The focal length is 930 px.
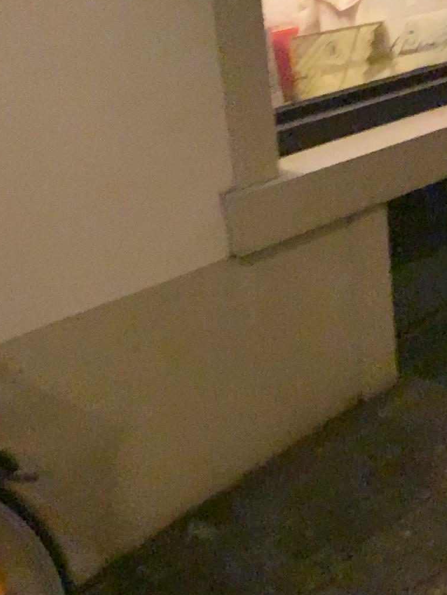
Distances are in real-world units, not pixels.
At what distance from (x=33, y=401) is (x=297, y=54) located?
5.65 feet

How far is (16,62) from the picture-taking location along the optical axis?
1.76 meters

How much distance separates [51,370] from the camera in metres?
1.93

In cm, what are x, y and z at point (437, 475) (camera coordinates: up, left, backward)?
(-43, -52, -229)

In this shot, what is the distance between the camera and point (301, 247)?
2.42 metres

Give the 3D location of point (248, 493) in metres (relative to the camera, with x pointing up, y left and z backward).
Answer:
(-0.49, -0.06, -2.33)

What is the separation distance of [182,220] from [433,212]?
128cm

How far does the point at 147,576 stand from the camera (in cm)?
207

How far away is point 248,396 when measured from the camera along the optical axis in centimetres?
236

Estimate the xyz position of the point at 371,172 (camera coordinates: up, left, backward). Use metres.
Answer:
(0.33, -0.39, -2.52)

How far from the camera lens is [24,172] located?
5.94ft

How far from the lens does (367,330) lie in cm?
266

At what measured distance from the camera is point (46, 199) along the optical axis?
6.09 ft

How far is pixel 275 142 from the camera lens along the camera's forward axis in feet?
8.54
